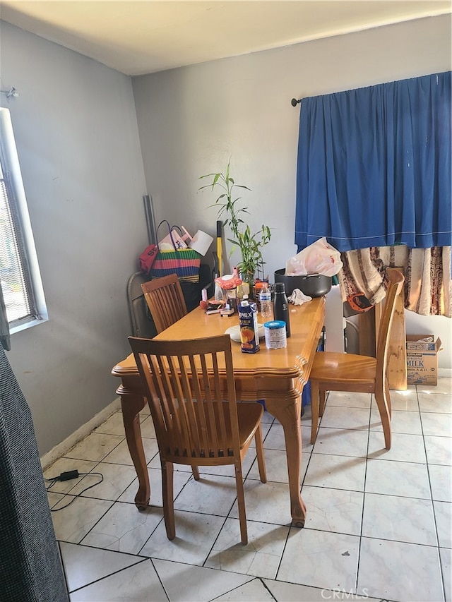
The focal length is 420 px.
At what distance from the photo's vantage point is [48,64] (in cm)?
254

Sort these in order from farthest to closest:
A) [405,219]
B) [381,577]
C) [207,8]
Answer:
[405,219]
[207,8]
[381,577]

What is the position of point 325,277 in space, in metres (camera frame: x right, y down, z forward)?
(0.66, -0.16, 2.78)

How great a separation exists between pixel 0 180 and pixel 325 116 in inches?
81.7

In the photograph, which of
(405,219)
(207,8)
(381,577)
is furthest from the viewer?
(405,219)

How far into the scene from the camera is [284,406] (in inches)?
67.9

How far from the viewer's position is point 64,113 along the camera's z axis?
2672 mm

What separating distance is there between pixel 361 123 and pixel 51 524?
2.83 metres

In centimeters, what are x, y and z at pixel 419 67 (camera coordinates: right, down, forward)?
(124, -149, 271)

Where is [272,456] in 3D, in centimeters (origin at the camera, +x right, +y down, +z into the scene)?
(26, 88, 239)

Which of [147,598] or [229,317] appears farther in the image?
[229,317]

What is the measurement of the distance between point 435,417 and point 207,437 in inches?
64.9

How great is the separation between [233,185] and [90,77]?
1241 millimetres

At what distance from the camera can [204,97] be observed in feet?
10.6

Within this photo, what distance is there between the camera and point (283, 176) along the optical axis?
3.16 m

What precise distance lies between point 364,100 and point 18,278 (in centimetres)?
244

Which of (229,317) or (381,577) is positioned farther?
(229,317)

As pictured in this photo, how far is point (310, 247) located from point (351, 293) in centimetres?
50

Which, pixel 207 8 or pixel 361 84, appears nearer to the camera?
pixel 207 8

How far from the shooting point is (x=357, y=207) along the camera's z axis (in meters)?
2.91

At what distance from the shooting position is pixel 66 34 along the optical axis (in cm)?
249

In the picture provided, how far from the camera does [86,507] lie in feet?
6.92

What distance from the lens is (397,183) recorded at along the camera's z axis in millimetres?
2811
